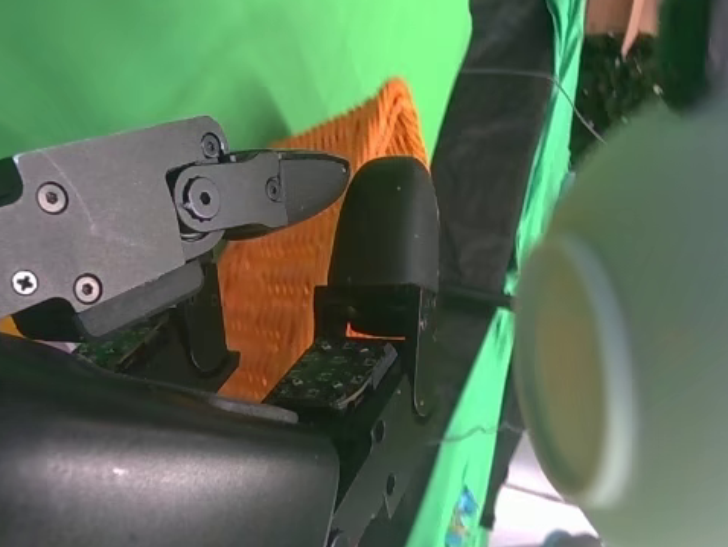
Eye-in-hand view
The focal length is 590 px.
Estimate depth: point (486, 476). Use inches. Leave out the unit. 40.7
In this image, which is closer: point (213, 453) or point (354, 243)? point (213, 453)
How far does point (198, 544) lie from the point of view of this shot, in inches? Leave out the unit. 2.4
is point (465, 111) more distant from the lens than point (210, 61)
(yes/no) yes
